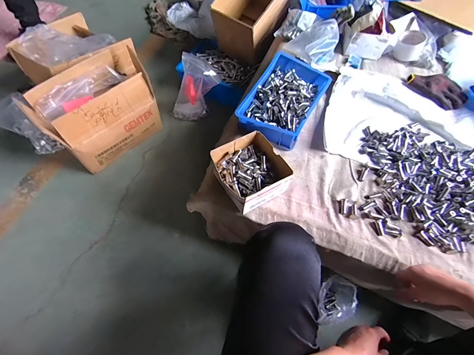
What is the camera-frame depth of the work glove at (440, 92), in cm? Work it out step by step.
Opposite edges: (410, 74), (463, 105)
Actual size across the line of sight ~ 18.8 cm
Size in the image = sqrt((463 - 410)**2 + (105 - 74)**2) = 61 px
Focal length ~ 250 px
Depth = focal length * actual size / size in the image = 250 * 18.8 / 61 = 77.0 cm
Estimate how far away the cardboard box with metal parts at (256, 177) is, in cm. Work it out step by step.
Opposite edges: (234, 140), (268, 201)
Actual size across the line of sight ~ 16.4 cm
Size in the image = sqrt((268 - 234)**2 + (201 - 140)**2) = 70 px
Depth = focal length * actual size / size in the image = 250 * 16.4 / 70 = 58.6 cm
